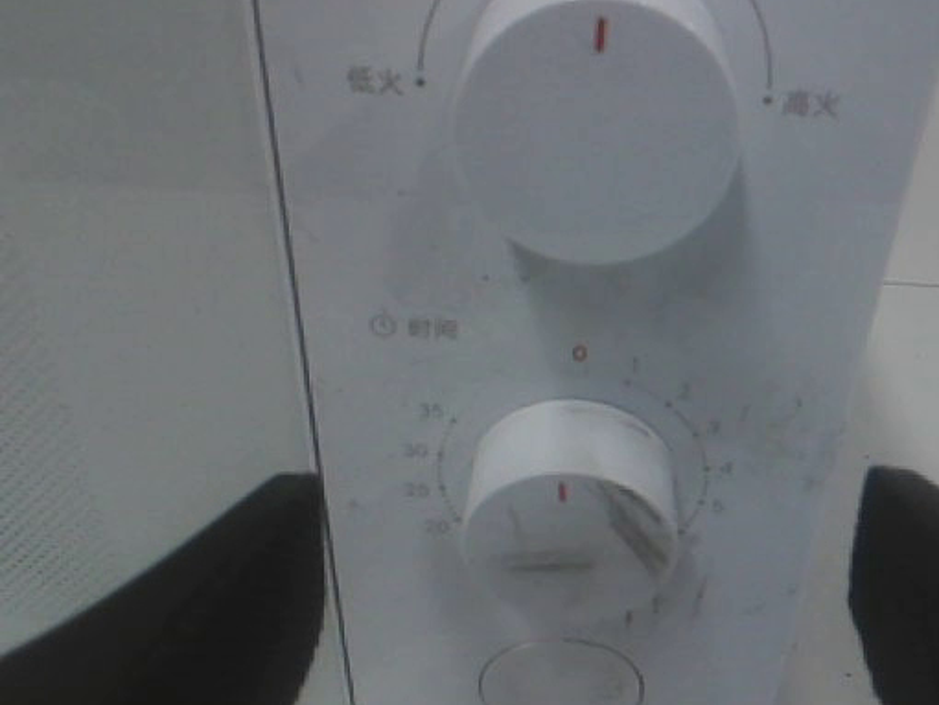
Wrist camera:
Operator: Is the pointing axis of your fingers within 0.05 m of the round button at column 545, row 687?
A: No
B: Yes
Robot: A: No
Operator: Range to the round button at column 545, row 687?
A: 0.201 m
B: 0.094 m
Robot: A: 0.201 m
